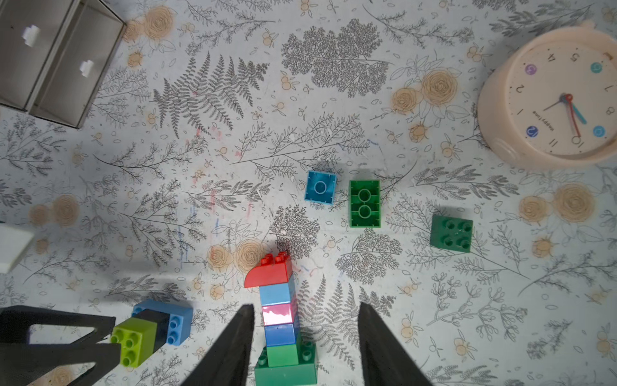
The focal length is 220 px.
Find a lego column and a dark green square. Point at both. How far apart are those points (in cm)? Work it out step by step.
Lego column: pixel (280, 320), depth ≈ 22.4 cm
Dark green square: pixel (452, 232), depth ≈ 22.4 cm
Gap across the image ≈ 19.7 cm
Depth gap = 22.4 - 22.4 = 0.0 cm
Total distance = √(gap across the image² + depth gap²) = √(19.7² + 0.0²) = 19.7 cm
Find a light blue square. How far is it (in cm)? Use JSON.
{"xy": [320, 187], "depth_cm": 23.8}
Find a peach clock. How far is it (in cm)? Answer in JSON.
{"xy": [555, 97], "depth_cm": 21.1}
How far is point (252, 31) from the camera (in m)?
0.277
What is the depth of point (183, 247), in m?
0.271
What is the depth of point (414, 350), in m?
0.239
